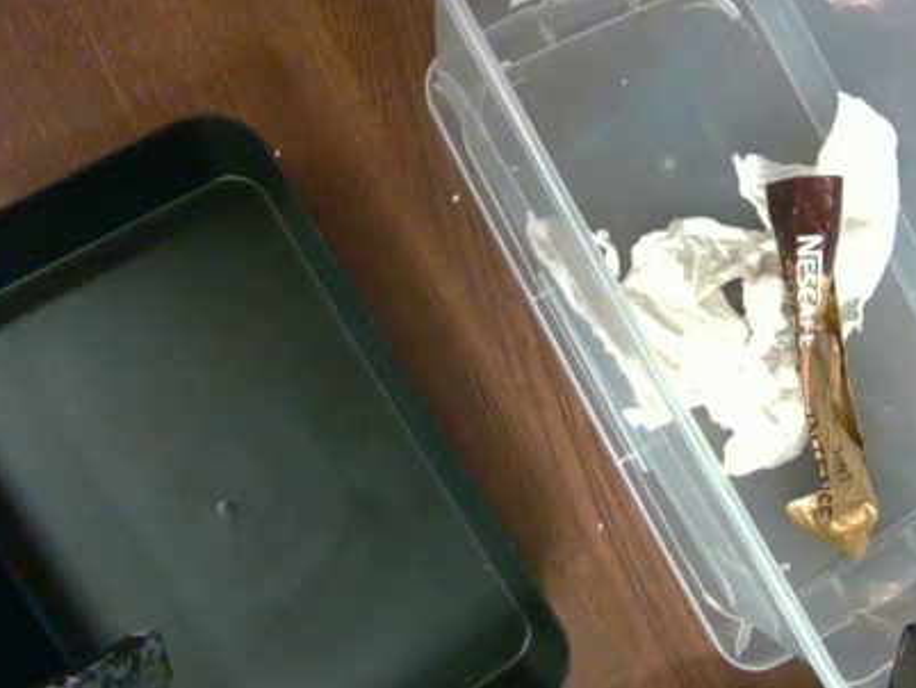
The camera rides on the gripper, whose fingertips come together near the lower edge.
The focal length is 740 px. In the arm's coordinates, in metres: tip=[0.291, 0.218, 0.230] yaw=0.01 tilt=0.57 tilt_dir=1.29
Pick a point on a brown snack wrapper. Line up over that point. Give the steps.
Brown snack wrapper: pixel (839, 511)
Where the gripper would land: (441, 528)
Gap right in the picture ≈ 0.179 m
Gap up in the picture ≈ 0.008 m
Picture right, in the arm's axes = (cos(yaw), sin(yaw)) = (cos(0.01), sin(0.01)) = (1.000, 0.010)
Picture up, in the arm's axes = (-sin(yaw), cos(yaw)) = (-0.010, 1.000)
Move = gap right × picture right + gap up × picture up = 0.179 × (1.000, 0.010) + 0.008 × (-0.010, 1.000) = (0.179, 0.010) m
Goal = tip + move = (0.291, 0.218) + (0.179, 0.010) = (0.470, 0.228) m
Length of the move = √(0.179² + 0.010²) = 0.179 m
Lined up already (within 0.02 m)? 0.179 ≥ 0.02, so no
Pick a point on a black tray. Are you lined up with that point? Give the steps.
Black tray: pixel (131, 438)
Where the gripper would land: (441, 528)
Gap right in the picture ≈ -0.131 m
Gap up in the picture ≈ 0.037 m
Picture right, in the arm's axes = (cos(yaw), sin(yaw)) = (cos(0.01), sin(0.01)) = (1.000, 0.010)
Picture up, in the arm's axes = (-sin(yaw), cos(yaw)) = (-0.010, 1.000)
Move = gap right × picture right + gap up × picture up = -0.131 × (1.000, 0.010) + 0.037 × (-0.010, 1.000) = (-0.131, 0.036) m
Goal = tip + move = (0.291, 0.218) + (-0.131, 0.036) = (0.160, 0.254) m
Length of the move = √((-0.131)² + 0.036²) = 0.136 m
Lined up (within 0.02 m)? 0.136 ≥ 0.02, so no
